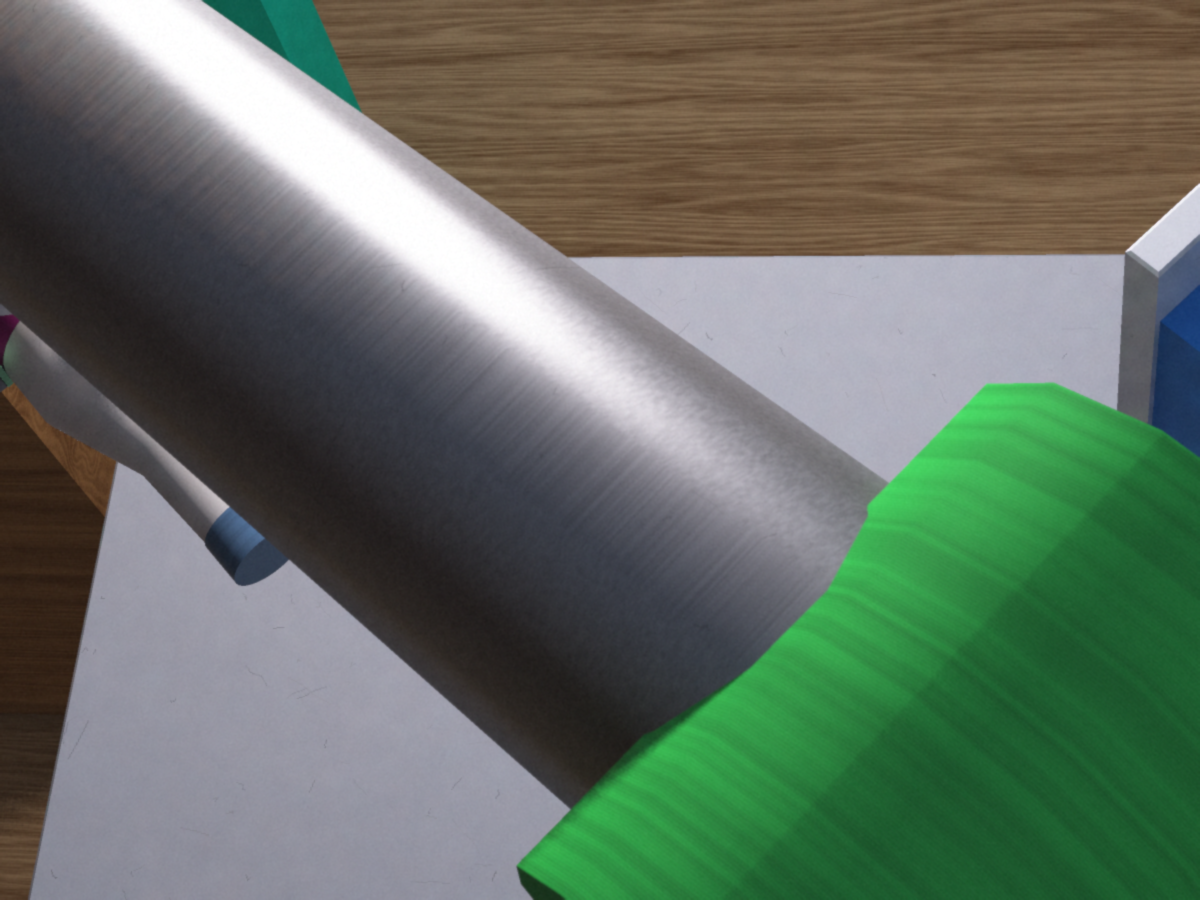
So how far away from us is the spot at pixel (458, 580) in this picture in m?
approx. 0.416 metres
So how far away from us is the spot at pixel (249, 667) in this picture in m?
approx. 1.172 metres
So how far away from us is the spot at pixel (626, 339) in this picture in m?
approx. 0.432 metres
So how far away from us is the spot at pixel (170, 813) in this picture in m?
approx. 1.145 metres
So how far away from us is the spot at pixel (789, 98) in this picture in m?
approx. 1.992 metres
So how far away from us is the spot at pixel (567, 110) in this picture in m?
approx. 2.024 metres
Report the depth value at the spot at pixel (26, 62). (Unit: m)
approx. 0.500 metres
